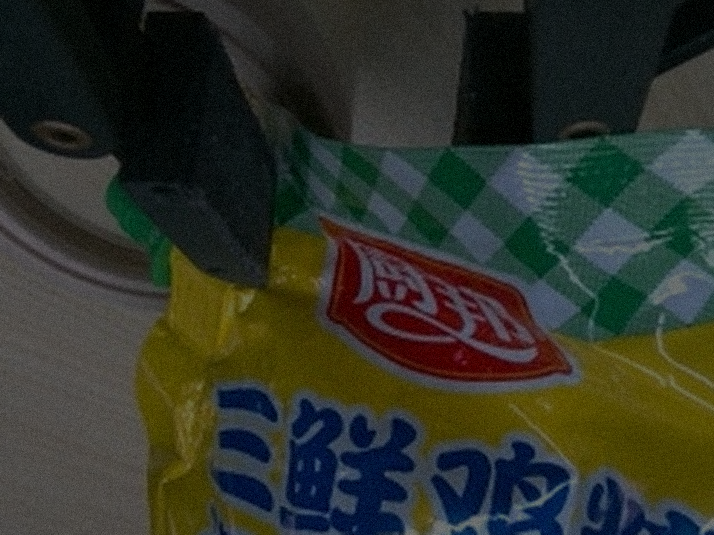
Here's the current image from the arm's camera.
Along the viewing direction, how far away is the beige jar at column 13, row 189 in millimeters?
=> 131
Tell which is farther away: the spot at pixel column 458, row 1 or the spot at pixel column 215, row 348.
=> spot at pixel column 458, row 1
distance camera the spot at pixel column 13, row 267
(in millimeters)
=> 278
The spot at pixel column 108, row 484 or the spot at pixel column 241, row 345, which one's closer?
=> spot at pixel column 241, row 345
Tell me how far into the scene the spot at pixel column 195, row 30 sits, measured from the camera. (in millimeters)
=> 75
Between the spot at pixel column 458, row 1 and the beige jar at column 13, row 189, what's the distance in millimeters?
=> 129
